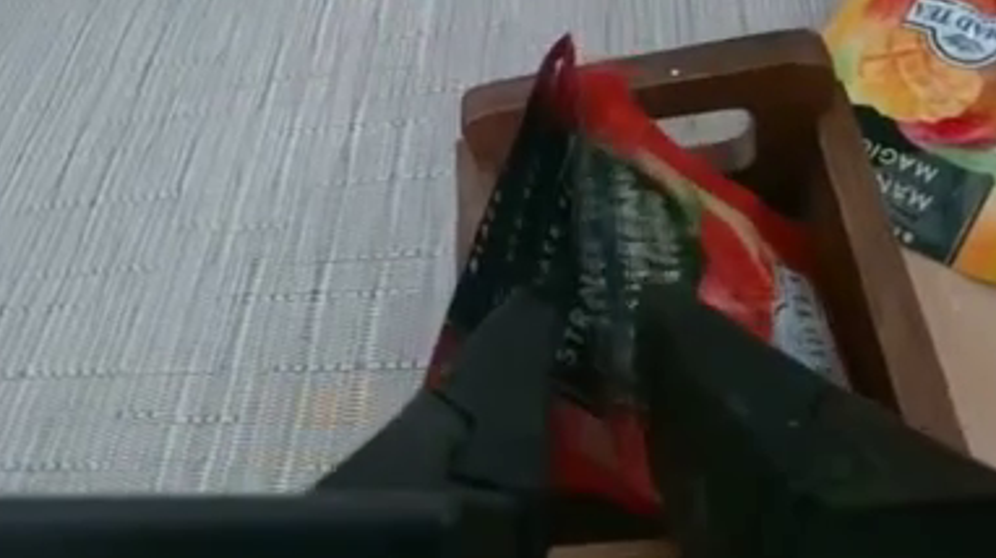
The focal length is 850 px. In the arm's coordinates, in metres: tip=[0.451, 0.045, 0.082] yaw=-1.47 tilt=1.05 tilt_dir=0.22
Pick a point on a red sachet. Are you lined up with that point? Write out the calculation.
Red sachet: at (673, 243)
Where the gripper would land, going straight down: (600, 347)
Error right in the image ≈ 0.012 m
Error up in the image ≈ 0.021 m
Image right, in the arm's axes = (cos(yaw), sin(yaw)) = (cos(-1.47), sin(-1.47)) = (0.101, -0.995)
Image up, in the arm's axes = (-sin(yaw), cos(yaw)) = (0.995, 0.101)
Move = error right × image right + error up × image up = 0.012 × (0.101, -0.995) + 0.021 × (0.995, 0.101) = (0.022, -0.010) m
Target = tip + move = (0.451, 0.045) + (0.022, -0.010) = (0.473, 0.035) m
Length of the move = √(0.022² + (-0.010)²) = 0.024 m
Lined up (within 0.02 m)? 0.024 ≥ 0.02, so no
